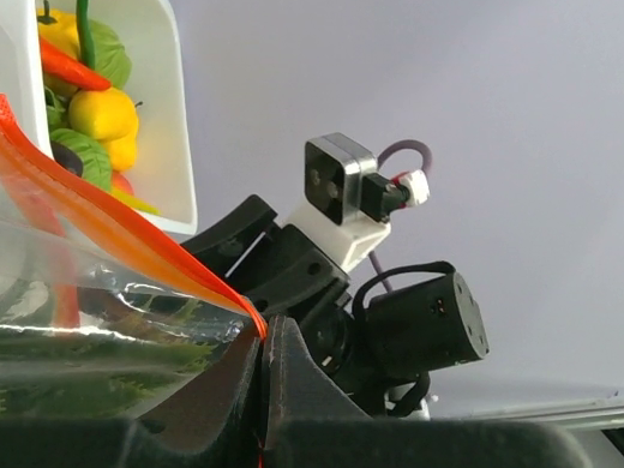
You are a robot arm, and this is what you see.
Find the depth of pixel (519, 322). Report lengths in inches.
34.0 inches
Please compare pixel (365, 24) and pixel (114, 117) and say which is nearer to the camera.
pixel (114, 117)
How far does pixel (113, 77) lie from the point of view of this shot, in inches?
25.9 inches
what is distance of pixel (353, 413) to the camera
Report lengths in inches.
3.2 inches
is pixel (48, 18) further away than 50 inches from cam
no
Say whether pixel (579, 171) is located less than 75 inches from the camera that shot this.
yes
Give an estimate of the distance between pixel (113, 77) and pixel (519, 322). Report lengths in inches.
28.2 inches
